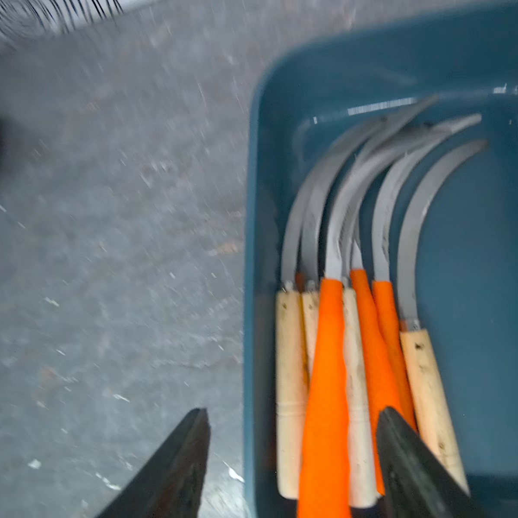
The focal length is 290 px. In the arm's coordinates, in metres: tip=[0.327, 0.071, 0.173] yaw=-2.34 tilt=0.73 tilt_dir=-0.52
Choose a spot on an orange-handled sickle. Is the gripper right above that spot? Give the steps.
Orange-handled sickle: pixel (328, 358)
Spot straight below the gripper: (328, 381)
Offset right in the image ≈ 0.000 m
Offset up in the image ≈ 0.013 m
Image right, in the arm's axes = (cos(yaw), sin(yaw)) = (cos(-2.34), sin(-2.34)) = (-0.696, -0.718)
Image up, in the arm's axes = (-sin(yaw), cos(yaw)) = (0.718, -0.696)
Move = offset right × image right + offset up × image up = 0.000 × (-0.696, -0.718) + 0.013 × (0.718, -0.696) = (0.009, -0.009) m
Goal = tip + move = (0.327, 0.071) + (0.009, -0.009) = (0.336, 0.062) m
Distance to move = √(0.009² + (-0.009)²) = 0.013 m
Lined up (within 0.02 m)? 0.013 < 0.02, so yes
